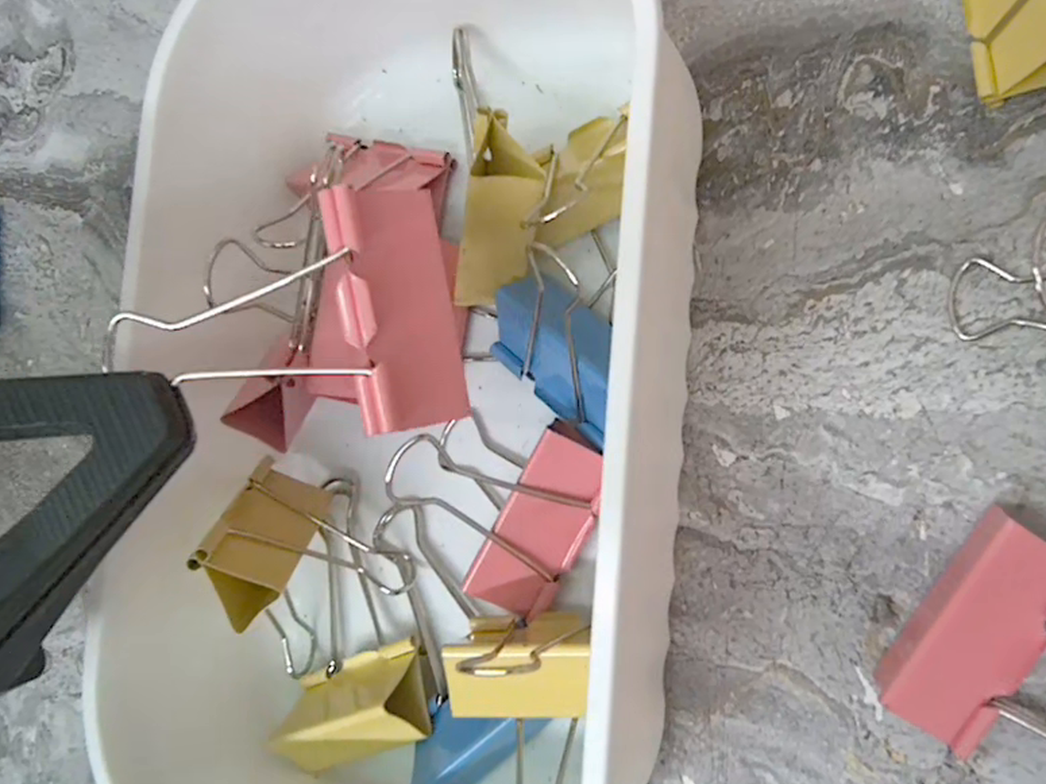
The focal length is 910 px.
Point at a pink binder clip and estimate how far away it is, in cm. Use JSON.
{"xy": [1008, 593], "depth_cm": 20.6}
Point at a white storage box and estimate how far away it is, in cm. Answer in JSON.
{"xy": [316, 19], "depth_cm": 28.1}
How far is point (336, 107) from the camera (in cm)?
30.6
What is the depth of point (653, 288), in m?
0.206
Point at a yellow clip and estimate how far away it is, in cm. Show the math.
Position in the image: (361, 717)
Edges: (271, 737), (423, 686)
Size in the image = sqrt((423 - 271)^2 + (737 - 686)^2) = 160 px
True size: about 5.0 cm
Distance = focal length * true size / size in the image = 910 * 5.0 / 160 = 28.4 cm
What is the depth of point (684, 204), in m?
0.236
